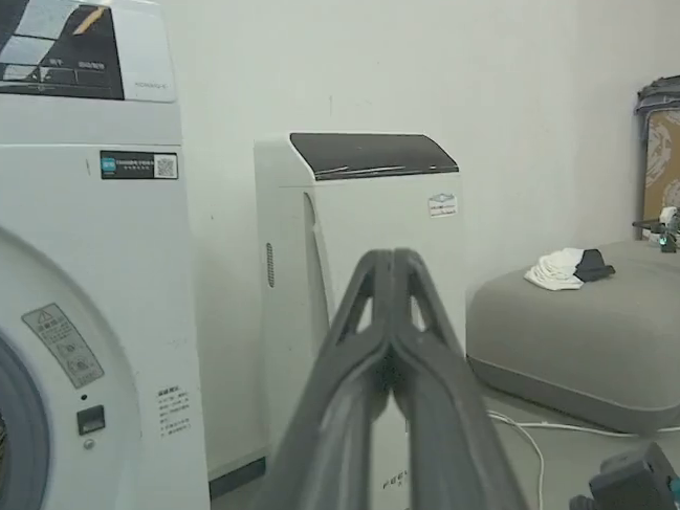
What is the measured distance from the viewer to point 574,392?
128.4cm

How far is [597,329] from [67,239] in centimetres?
116.7

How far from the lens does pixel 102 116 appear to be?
0.46 metres

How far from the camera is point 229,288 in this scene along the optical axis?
1099 millimetres

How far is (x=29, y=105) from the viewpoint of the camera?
0.43 m

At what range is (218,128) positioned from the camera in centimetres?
105.7

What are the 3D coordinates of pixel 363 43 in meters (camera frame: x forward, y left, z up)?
(1.240, -0.053, 0.520)

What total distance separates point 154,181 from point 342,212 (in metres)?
0.42

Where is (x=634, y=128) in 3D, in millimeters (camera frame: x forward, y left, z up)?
(2144, -1317, 570)

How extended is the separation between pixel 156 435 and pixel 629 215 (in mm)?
2300

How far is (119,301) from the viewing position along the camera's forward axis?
1.555 feet

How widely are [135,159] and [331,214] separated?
1.369 ft

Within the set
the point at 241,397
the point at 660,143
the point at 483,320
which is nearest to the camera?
the point at 241,397

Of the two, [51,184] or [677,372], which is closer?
[51,184]

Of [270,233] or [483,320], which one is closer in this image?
[270,233]

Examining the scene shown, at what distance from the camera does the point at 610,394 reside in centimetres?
120.6

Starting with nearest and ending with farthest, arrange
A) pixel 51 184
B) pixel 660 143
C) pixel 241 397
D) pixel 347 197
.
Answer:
pixel 51 184
pixel 347 197
pixel 241 397
pixel 660 143

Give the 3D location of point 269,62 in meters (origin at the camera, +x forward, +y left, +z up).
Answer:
(1.104, 0.152, 0.413)

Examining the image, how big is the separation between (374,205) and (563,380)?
0.78 metres

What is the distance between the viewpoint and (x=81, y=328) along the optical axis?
1.548ft

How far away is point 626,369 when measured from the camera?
1.17 meters

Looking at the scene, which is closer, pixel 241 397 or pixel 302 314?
pixel 302 314

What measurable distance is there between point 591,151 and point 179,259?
6.209 feet
